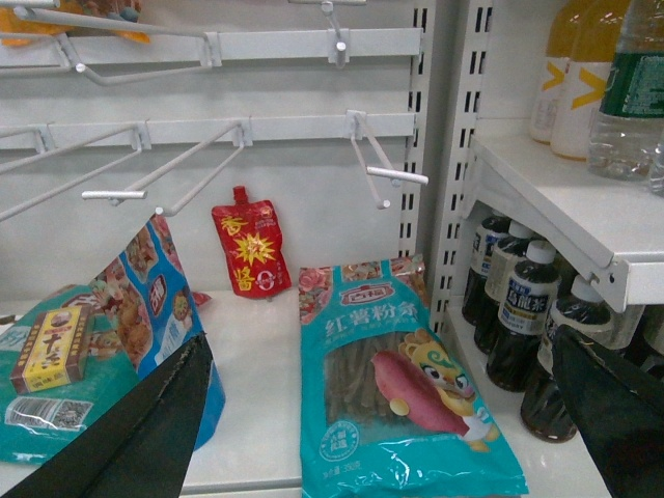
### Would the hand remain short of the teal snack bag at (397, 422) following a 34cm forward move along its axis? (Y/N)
N

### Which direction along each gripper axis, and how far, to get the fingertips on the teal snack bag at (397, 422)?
4.9cm right; 27.5cm down; 19.4cm forward

